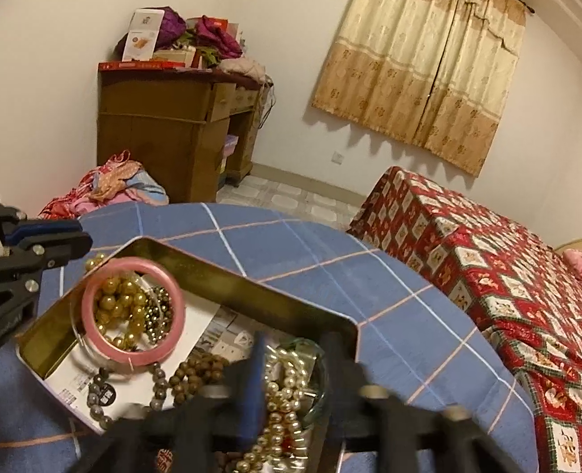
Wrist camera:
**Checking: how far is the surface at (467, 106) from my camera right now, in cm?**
169.9 centimeters

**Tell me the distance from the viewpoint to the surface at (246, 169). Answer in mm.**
2128 millimeters

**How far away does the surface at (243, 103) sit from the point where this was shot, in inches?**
58.5 inches

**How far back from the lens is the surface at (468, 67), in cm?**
153.9 centimeters

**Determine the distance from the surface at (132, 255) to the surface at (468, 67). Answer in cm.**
248.1 centimeters

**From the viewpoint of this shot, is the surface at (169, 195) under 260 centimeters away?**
yes

